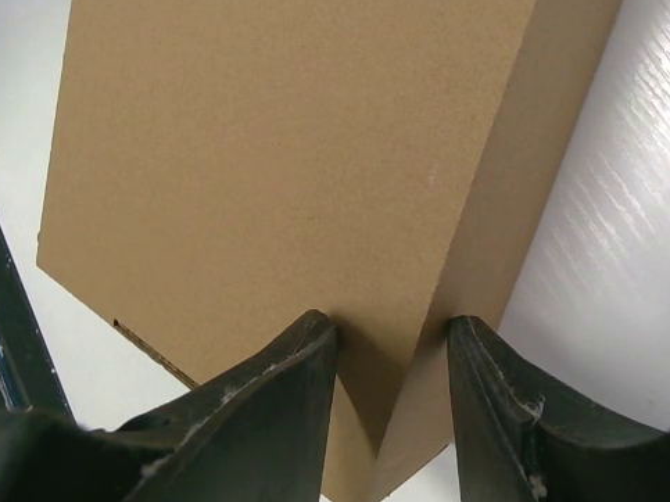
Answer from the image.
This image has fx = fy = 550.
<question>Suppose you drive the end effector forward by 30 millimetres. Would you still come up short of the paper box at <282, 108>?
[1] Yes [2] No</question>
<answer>1</answer>
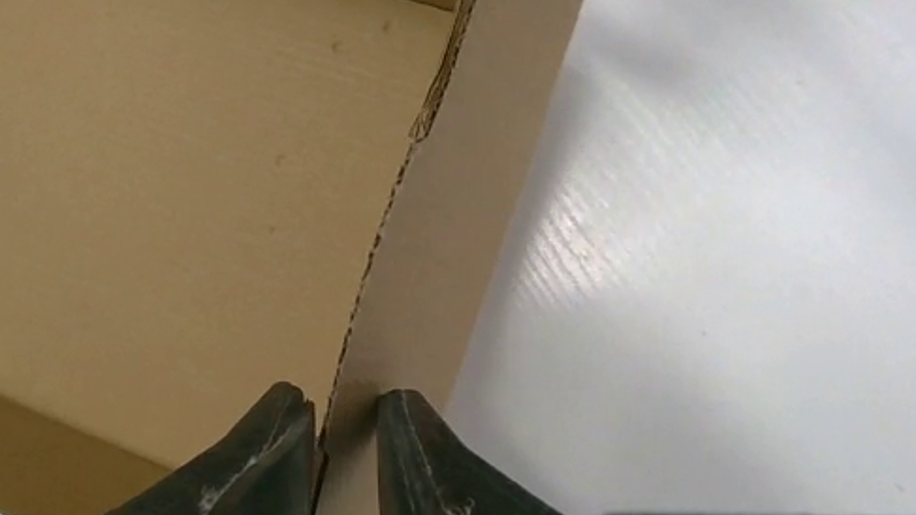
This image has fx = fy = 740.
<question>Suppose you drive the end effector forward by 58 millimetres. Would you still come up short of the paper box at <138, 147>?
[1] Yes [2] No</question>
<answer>1</answer>
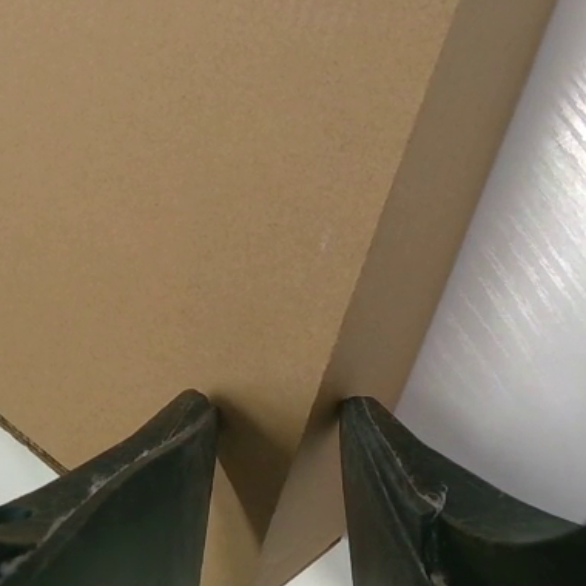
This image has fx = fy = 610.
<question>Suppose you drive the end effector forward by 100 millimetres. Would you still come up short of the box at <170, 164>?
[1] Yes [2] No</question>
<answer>2</answer>
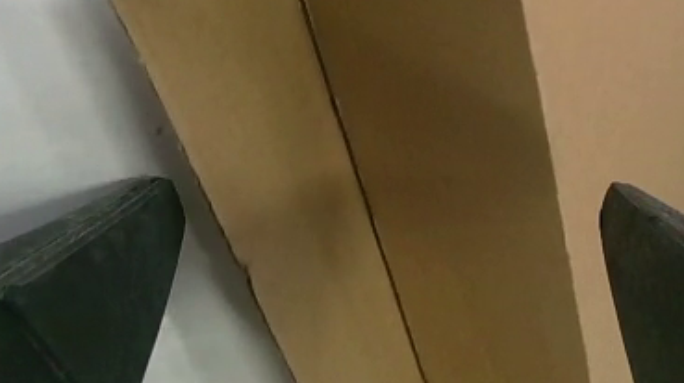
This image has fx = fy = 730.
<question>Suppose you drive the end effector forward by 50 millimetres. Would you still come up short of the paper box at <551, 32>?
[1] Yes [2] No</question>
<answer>2</answer>
